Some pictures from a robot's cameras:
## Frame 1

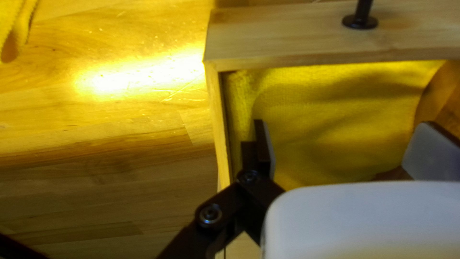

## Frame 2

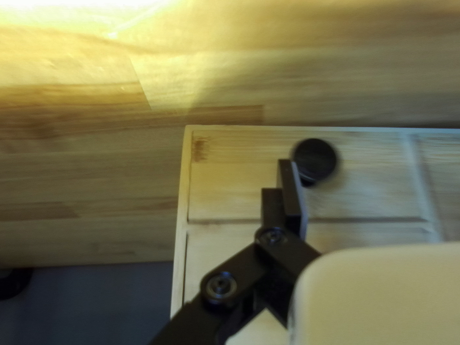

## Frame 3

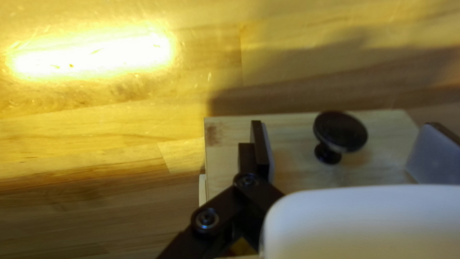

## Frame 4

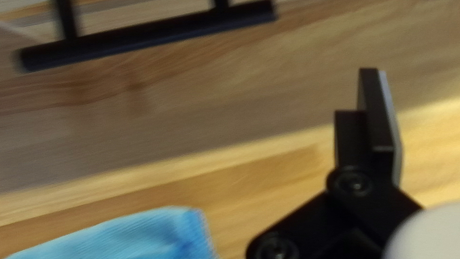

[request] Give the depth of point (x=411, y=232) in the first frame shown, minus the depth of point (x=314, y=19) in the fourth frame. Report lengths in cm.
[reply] -26.3 cm
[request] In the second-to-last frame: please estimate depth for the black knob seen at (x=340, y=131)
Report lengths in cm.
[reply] 15.0 cm
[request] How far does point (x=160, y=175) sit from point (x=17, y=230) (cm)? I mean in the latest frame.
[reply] 9.7 cm
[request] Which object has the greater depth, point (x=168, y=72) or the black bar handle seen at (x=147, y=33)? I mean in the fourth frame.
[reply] Point (x=168, y=72)
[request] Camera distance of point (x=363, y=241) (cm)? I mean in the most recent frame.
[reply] 9.3 cm
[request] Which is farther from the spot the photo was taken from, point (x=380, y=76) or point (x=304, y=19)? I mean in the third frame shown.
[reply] Point (x=380, y=76)
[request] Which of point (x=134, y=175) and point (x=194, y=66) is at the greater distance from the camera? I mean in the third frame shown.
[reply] Point (x=134, y=175)
